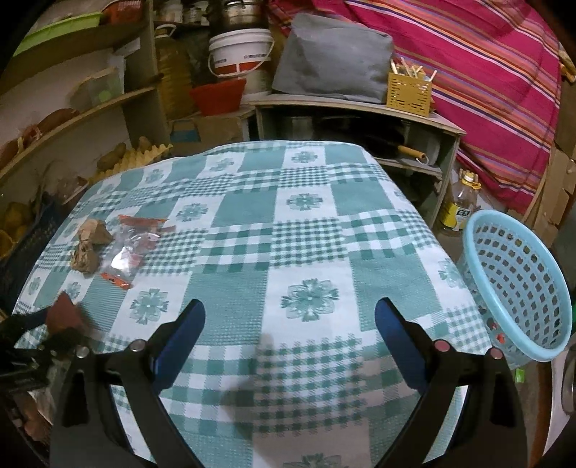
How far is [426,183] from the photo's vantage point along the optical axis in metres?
0.81

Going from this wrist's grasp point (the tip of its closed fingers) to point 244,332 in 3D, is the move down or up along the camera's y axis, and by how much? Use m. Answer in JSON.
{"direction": "down", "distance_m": 0.041}

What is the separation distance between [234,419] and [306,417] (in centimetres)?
5.0

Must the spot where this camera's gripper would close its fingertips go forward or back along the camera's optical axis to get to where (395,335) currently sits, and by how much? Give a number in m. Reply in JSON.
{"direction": "back", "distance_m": 0.044}

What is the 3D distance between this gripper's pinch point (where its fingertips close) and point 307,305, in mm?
59

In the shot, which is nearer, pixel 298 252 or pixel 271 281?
pixel 271 281

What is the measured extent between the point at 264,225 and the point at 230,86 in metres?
0.69

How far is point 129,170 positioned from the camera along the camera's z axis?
418mm

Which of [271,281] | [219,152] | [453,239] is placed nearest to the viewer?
[271,281]

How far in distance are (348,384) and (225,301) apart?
12.5 centimetres

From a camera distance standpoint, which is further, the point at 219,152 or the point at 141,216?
the point at 219,152

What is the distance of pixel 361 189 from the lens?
31.2 centimetres

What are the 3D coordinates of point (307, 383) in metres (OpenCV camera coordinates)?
(0.013, 0.104, 0.132)

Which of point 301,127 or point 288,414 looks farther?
point 301,127

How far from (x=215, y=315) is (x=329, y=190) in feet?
0.75

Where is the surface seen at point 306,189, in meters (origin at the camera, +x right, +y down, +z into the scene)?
(0.027, -0.069, 0.322)

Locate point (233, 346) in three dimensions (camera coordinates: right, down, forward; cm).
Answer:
(-4.3, 8.7, 15.5)

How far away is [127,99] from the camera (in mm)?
518

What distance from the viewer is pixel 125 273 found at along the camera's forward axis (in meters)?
0.21

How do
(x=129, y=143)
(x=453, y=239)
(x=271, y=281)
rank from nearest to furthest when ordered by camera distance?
(x=271, y=281) < (x=129, y=143) < (x=453, y=239)

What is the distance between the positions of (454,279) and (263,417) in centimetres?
21.5

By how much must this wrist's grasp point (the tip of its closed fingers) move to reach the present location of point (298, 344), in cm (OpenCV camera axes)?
(0.6, 4.7, 2.6)

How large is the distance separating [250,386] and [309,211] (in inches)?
8.33

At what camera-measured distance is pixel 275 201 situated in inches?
11.92

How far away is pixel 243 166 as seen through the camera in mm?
395

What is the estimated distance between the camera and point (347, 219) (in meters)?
0.27

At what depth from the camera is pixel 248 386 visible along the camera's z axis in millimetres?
130
